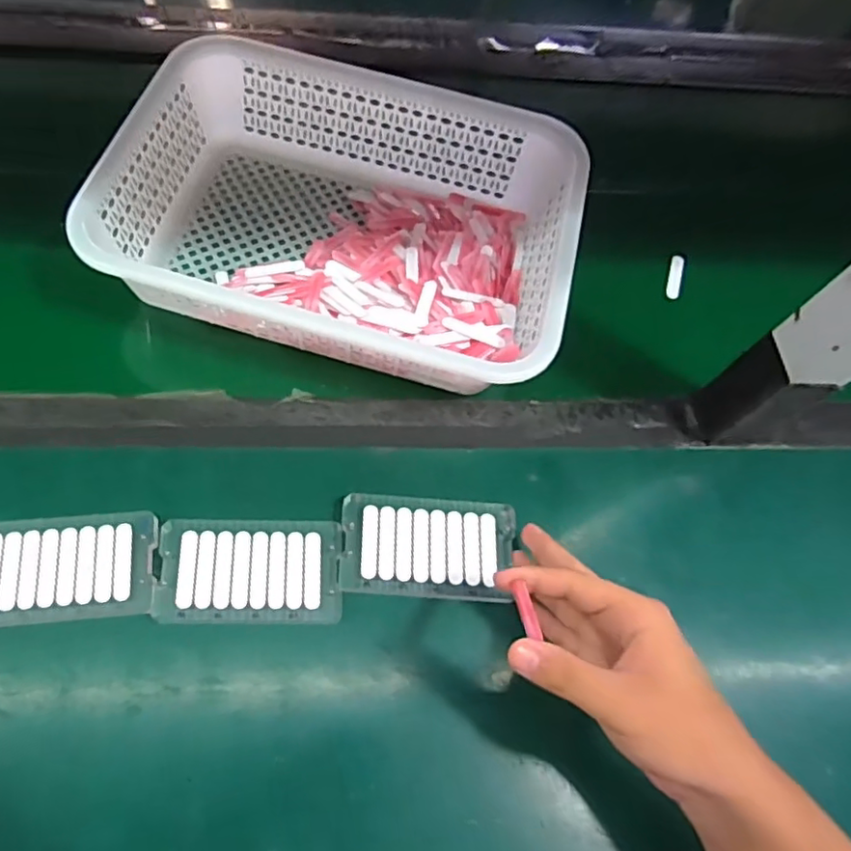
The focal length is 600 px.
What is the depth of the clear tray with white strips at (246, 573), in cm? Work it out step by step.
Edges: (153, 588), (340, 589)
True span ≈ 12.6 cm
Span in the image = √((340 − 153)² + (589 − 588)²) = 187 px
Depth = focal length × true span ÷ span in the image = 600 × 12.6 ÷ 187 = 40.4 cm
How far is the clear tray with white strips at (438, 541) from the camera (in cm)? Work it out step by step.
Edges: (342, 541), (512, 553)
True span ≈ 11.8 cm
Span in the image = √((512 − 342)² + (553 − 541)²) = 170 px
Depth = focal length × true span ÷ span in the image = 600 × 11.8 ÷ 170 = 41.6 cm
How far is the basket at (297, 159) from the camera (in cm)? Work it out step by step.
Edges: (69, 204), (565, 330)
True span ≈ 41.9 cm
Span in the image = √((565 − 69)² + (330 − 204)²) = 512 px
Depth = focal length × true span ÷ span in the image = 600 × 41.9 ÷ 512 = 49.1 cm
